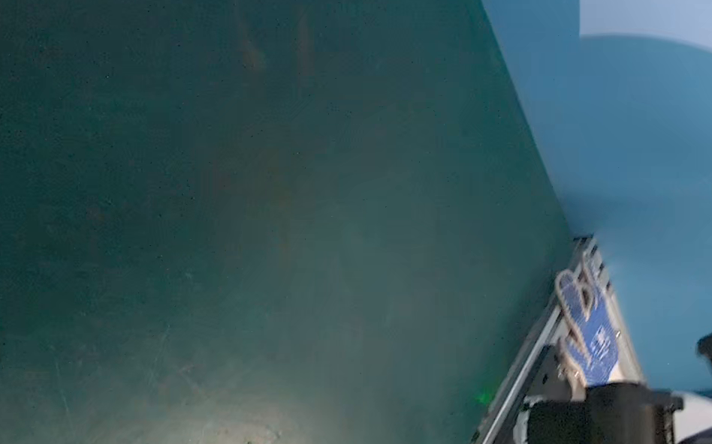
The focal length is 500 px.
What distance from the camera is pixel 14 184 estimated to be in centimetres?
25.9

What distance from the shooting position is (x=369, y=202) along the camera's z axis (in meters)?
0.395

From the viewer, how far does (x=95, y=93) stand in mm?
287

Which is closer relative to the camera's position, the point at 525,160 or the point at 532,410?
the point at 532,410

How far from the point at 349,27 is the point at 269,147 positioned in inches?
5.11

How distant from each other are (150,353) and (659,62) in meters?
0.556

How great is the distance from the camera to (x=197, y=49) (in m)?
0.327

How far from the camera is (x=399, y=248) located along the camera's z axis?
1.335ft

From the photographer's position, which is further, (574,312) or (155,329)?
(574,312)

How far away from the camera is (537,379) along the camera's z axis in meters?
0.493

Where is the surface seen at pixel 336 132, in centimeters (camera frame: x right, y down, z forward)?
(-1.1, -6.0, 38.6)

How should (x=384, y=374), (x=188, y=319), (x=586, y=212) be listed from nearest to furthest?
(x=188, y=319) → (x=384, y=374) → (x=586, y=212)

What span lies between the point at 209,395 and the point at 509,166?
38.2cm

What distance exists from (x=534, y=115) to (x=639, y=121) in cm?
13.3

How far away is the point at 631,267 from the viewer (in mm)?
646

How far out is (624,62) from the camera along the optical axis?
1.786 ft

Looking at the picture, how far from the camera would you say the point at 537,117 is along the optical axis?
63.2cm

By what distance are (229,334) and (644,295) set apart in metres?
0.597

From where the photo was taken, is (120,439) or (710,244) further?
(710,244)

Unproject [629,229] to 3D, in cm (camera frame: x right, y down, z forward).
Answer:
(37.2, 1.2, 62.5)

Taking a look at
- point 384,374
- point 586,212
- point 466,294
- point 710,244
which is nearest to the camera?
point 384,374

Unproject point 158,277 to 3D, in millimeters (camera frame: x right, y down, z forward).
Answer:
(-96, 27, 288)

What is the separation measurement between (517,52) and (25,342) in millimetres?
555
